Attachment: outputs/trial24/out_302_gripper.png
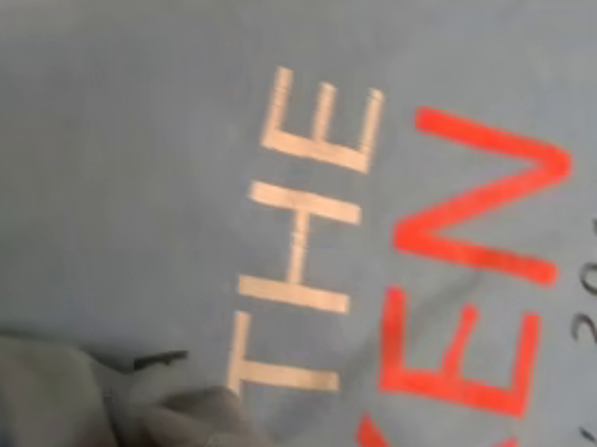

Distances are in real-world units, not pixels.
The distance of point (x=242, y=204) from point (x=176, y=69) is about 1.5 inches.
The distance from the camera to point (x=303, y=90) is 7.9 inches.
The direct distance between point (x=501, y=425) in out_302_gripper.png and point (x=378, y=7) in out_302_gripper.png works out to 5.1 inches.
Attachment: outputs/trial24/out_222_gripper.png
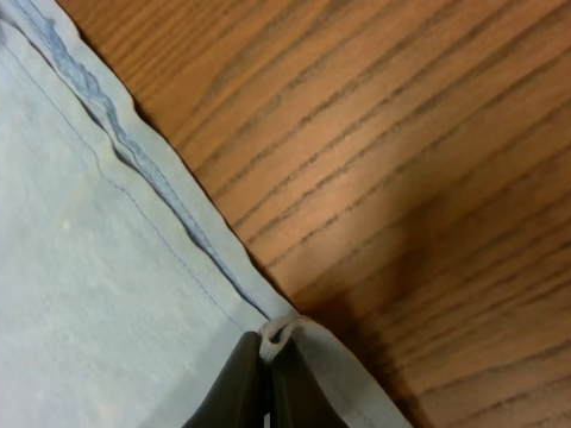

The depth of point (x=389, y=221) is 4.6 inches.
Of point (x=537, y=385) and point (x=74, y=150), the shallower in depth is point (x=537, y=385).
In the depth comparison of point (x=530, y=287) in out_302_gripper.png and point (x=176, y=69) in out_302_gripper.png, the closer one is point (x=176, y=69) in out_302_gripper.png.
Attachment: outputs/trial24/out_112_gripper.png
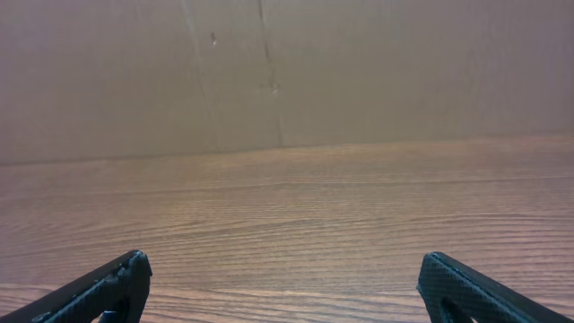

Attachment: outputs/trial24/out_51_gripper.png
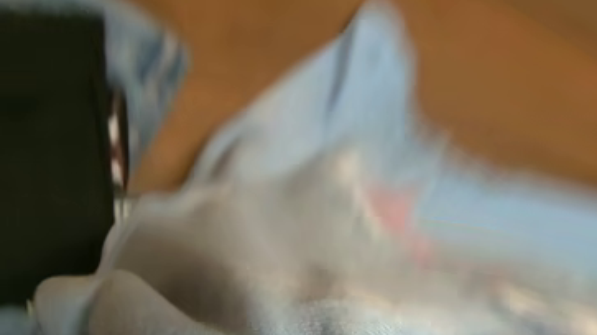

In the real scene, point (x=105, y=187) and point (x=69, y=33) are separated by 4.5 inches, point to point.
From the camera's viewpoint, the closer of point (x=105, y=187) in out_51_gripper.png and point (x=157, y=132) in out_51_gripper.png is point (x=105, y=187) in out_51_gripper.png.
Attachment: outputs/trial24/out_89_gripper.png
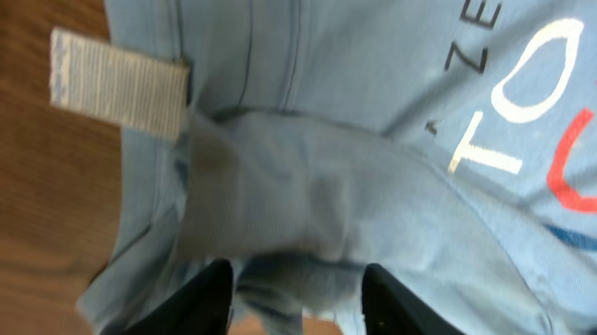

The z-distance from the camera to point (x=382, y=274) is 3.2 inches.
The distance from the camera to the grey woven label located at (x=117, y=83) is 4.3 inches.
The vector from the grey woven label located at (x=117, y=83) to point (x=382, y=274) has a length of 4.3 inches.
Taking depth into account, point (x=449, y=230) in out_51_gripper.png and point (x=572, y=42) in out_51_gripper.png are 11.7 inches apart.
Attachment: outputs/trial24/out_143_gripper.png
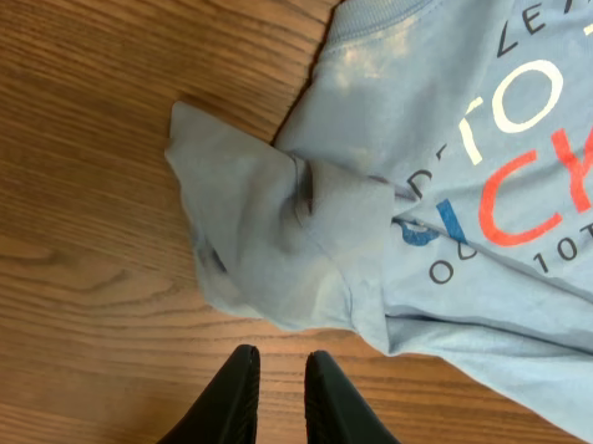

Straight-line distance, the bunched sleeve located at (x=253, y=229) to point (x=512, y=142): 5.9 inches.
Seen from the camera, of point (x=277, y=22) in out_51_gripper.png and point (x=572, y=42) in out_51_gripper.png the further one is point (x=572, y=42) in out_51_gripper.png.
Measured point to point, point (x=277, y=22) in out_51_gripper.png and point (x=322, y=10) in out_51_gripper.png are 2.1 inches apart.
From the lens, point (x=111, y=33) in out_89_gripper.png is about 4.1 inches away.
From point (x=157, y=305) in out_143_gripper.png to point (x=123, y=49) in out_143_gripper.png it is 5.6 inches.
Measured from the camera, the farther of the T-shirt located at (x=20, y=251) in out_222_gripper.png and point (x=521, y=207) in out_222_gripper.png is the T-shirt located at (x=20, y=251) in out_222_gripper.png.
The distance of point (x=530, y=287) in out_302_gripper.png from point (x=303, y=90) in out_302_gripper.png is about 3.6 inches.
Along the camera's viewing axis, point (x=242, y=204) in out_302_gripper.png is 7.6 inches out.
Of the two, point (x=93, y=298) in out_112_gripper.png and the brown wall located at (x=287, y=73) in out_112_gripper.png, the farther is the brown wall located at (x=287, y=73) in out_112_gripper.png.
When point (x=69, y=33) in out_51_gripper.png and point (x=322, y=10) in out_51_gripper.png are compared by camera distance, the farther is point (x=322, y=10) in out_51_gripper.png.
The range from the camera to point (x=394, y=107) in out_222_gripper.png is 4.5 inches.
